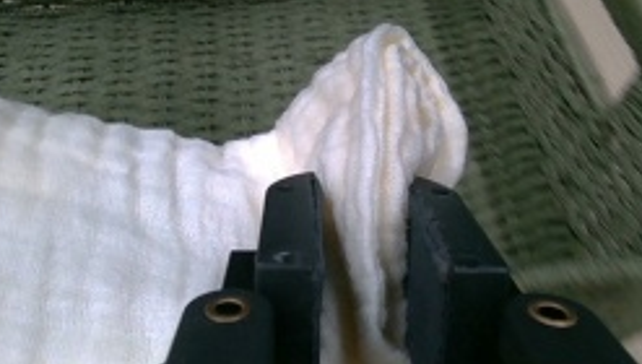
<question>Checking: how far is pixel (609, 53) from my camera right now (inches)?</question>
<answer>around 13.8 in</answer>
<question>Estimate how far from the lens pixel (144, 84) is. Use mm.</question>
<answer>around 340 mm</answer>
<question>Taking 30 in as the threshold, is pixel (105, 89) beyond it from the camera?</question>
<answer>no</answer>
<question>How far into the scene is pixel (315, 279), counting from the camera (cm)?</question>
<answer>around 7.2 cm</answer>
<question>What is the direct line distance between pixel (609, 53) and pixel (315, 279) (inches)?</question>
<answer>around 13.5 in</answer>
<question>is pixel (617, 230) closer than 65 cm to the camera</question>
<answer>yes</answer>
